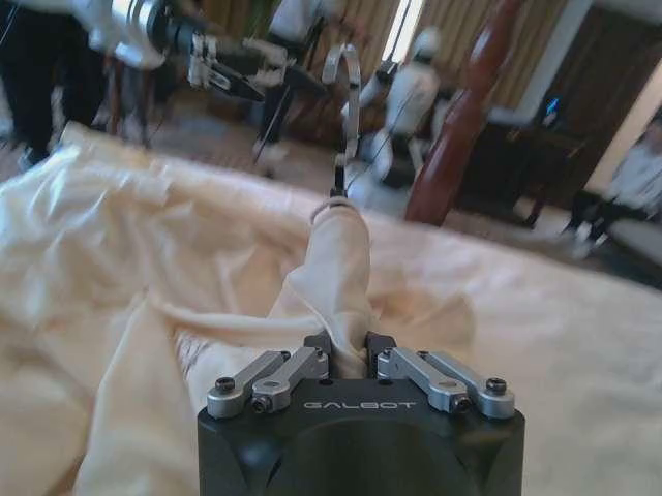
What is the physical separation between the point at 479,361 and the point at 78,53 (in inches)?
76.59

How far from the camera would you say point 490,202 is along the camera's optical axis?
3656 mm

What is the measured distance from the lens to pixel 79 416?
237 millimetres

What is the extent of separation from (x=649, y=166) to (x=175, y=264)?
12.328 feet

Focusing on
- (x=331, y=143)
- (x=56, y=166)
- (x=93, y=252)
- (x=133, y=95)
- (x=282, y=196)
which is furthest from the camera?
(x=331, y=143)

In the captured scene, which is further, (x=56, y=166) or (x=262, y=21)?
(x=262, y=21)

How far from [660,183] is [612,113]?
1634 mm

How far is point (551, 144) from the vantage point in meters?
3.22

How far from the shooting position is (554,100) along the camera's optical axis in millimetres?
3241

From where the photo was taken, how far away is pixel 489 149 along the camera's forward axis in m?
3.31

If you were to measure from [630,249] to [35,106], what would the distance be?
372.1 cm

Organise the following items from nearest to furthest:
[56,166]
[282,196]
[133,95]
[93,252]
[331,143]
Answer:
[93,252] < [56,166] < [282,196] < [133,95] < [331,143]

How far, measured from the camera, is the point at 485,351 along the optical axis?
18.56 inches

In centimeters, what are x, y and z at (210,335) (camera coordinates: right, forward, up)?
(-9.5, 33.3, -7.0)

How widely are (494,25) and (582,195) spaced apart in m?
3.22

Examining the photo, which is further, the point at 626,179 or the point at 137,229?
the point at 626,179

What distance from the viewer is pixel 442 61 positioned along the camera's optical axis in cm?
474.7

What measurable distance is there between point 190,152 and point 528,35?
3.96 meters

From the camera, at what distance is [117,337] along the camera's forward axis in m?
0.30

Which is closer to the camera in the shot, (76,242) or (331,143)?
(76,242)

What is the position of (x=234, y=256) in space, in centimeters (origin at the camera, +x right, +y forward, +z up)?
(-10.9, 48.4, -0.7)

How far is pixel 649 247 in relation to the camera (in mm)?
2812

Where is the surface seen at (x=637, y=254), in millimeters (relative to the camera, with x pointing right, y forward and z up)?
(2243, 2877, -28)
